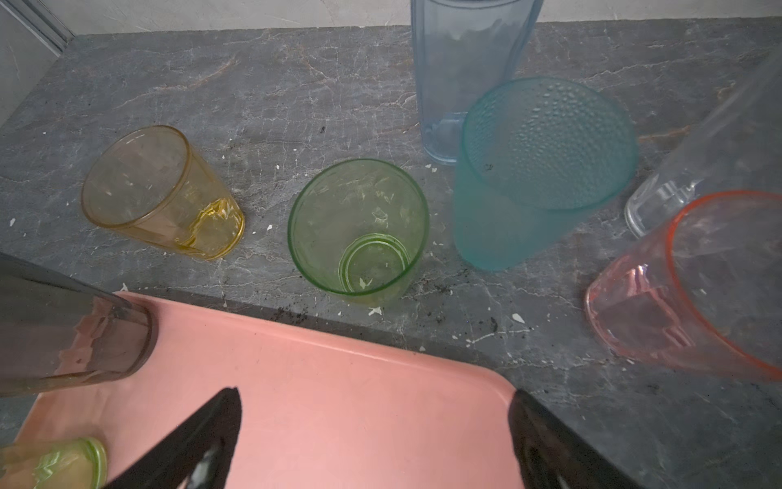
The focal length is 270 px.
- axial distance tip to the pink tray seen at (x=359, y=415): 6 cm
